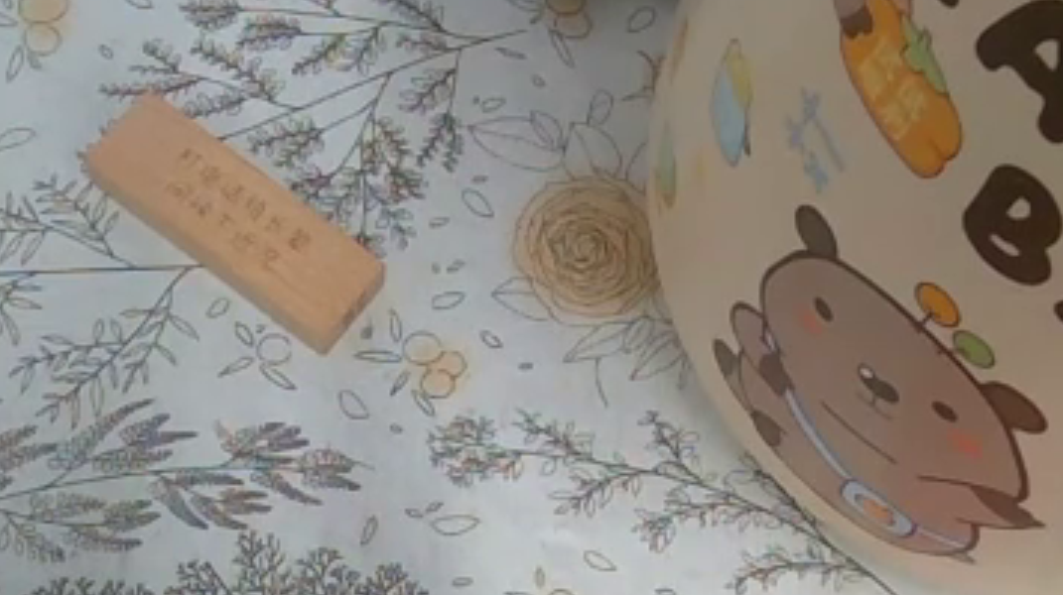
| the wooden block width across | 27 mm |
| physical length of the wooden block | 77 mm |
